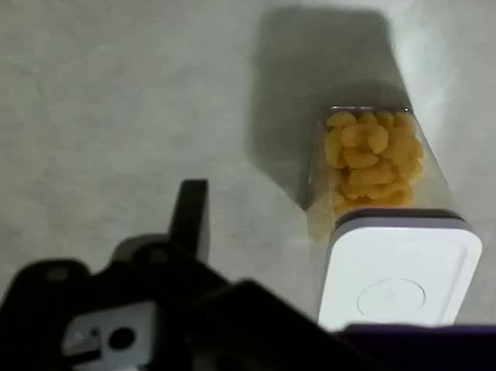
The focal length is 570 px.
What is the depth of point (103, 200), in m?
0.595
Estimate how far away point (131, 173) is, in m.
0.573
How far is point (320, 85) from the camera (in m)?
0.508
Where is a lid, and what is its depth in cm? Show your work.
Position in the image: (402, 258)
Edge pixels: (326, 272), (476, 266)
Apparent span = sqrt((476 - 326)**2 + (272 - 266)**2) = 150 px
Actual span ~ 10.9 cm
Distance from the camera = focal length * actual span / apparent span = 570 * 10.9 / 150 = 41.4 cm
